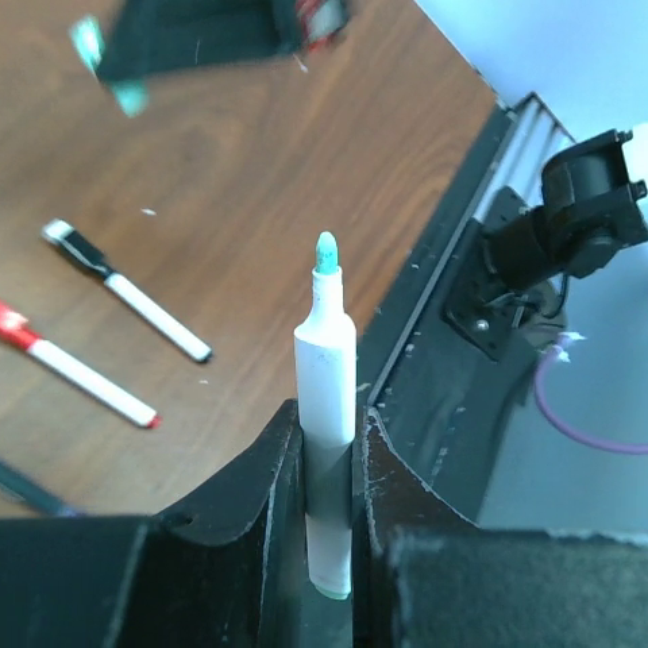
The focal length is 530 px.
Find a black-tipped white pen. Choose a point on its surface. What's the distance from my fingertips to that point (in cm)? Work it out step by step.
Where the fingertips would meet: at (331, 415), depth ~ 14.8 cm
Black-tipped white pen: at (72, 243), depth ~ 28.1 cm
Ahead = object depth - fingertip depth = 28.1 - 14.8 = 13.3 cm
Right of the fingertips ~ -14.8 cm
Down from the fingertips ~ -7.0 cm
Total distance = sqrt(ahead**2 + right**2 + down**2) = sqrt(13.3**2 + (-14.8)**2 + (-7.0)**2) = 21.1 cm
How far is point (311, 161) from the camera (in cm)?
41.7
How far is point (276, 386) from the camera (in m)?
0.336
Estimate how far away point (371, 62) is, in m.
0.504
